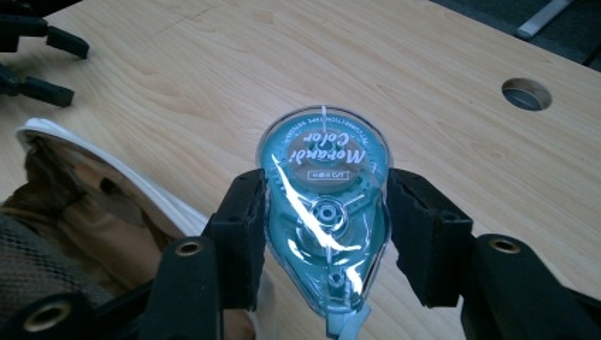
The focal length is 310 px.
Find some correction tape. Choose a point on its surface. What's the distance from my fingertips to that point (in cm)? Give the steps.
Where the fingertips would meet: pixel (324, 187), depth ≈ 11.2 cm
Correction tape: pixel (322, 150), depth ≈ 9.8 cm
Ahead = object depth − fingertip depth = 9.8 − 11.2 = -1.4 cm
Right of the fingertips ≈ -0.2 cm
Down from the fingertips ≈ -1.2 cm
Distance = √(ahead² + right² + down²) = √((-1.4)² + (-0.2)² + (-1.2)²) = 1.9 cm
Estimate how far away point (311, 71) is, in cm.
35.9
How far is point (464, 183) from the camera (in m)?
0.28
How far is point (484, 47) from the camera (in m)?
0.37
